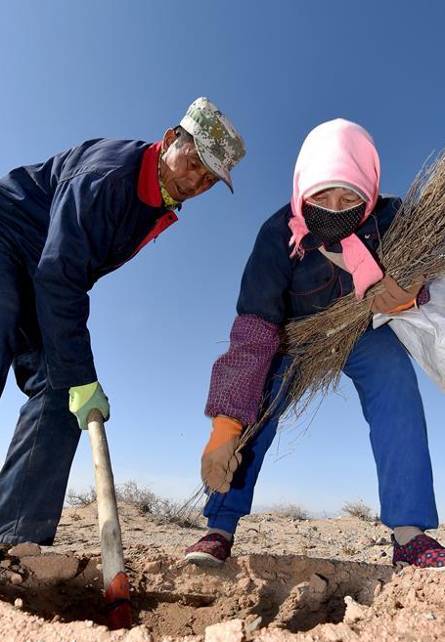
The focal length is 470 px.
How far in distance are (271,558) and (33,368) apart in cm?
140

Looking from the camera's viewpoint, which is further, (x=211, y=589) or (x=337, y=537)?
(x=337, y=537)

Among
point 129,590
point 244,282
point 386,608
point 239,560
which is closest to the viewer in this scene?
point 386,608

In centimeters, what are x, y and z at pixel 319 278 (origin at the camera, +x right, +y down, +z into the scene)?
(50, -21, 242)

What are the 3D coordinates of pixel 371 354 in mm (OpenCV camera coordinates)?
(711, 161, 2226)

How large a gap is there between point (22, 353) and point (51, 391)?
0.30 meters

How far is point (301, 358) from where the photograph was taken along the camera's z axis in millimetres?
2545

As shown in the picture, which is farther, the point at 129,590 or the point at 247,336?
the point at 247,336

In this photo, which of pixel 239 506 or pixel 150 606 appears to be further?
pixel 239 506

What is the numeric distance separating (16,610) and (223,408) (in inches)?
44.9

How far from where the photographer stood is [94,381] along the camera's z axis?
1931mm

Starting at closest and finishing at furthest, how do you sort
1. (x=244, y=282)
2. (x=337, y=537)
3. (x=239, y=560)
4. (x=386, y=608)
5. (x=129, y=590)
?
(x=386, y=608) < (x=129, y=590) < (x=239, y=560) < (x=244, y=282) < (x=337, y=537)

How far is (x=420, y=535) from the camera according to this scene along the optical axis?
1734 mm

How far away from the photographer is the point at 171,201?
91.5 inches

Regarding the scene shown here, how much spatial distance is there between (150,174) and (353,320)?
1.21 m

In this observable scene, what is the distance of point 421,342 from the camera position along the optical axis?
7.54 feet

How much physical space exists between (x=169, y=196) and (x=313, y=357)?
3.65 feet

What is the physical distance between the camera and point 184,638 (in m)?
0.94

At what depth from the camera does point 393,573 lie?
5.61 feet

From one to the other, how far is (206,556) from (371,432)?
0.90 metres

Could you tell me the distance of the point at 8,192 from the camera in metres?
2.14

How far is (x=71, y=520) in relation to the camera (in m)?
4.44

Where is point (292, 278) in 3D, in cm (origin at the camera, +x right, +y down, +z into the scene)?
(36, -22, 242)
